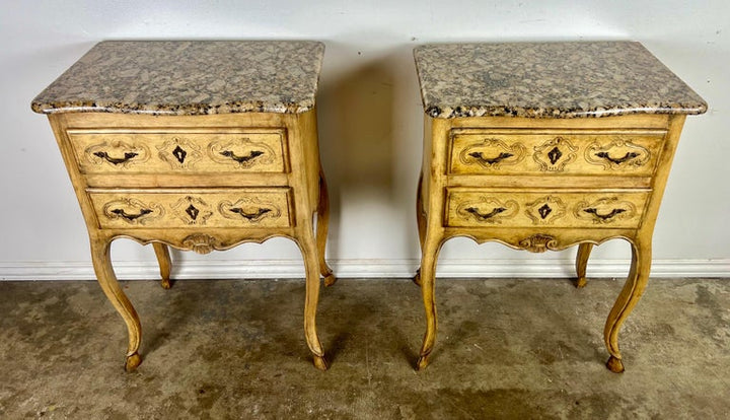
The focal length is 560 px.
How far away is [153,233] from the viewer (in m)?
1.55

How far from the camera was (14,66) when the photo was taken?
1.77 metres

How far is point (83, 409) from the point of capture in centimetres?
172

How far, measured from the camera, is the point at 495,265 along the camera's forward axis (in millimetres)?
2189

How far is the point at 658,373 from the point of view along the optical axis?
180 centimetres

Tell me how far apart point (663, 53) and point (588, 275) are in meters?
0.89

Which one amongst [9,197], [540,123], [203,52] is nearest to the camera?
[540,123]

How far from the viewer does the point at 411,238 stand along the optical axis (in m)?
2.13

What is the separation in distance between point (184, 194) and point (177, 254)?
80cm

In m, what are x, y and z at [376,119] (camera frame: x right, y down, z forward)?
(0.04, -0.30, 1.87)

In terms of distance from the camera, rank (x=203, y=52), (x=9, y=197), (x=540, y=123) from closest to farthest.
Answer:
(x=540, y=123) → (x=203, y=52) → (x=9, y=197)

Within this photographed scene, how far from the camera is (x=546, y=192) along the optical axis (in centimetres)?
145

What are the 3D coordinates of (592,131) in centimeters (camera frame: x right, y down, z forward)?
(55, -19, 135)

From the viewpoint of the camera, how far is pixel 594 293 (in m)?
2.14

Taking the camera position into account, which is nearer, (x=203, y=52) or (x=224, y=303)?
(x=203, y=52)

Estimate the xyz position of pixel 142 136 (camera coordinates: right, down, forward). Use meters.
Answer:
(-0.55, -0.18, 1.38)

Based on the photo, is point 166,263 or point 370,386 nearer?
point 370,386

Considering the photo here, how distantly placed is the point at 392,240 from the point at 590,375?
0.82 metres

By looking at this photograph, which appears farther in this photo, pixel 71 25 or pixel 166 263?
pixel 166 263

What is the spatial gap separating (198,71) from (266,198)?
390 mm

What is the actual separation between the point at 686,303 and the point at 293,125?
1652 mm

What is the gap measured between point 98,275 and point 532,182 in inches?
50.2

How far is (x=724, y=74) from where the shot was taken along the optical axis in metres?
1.76
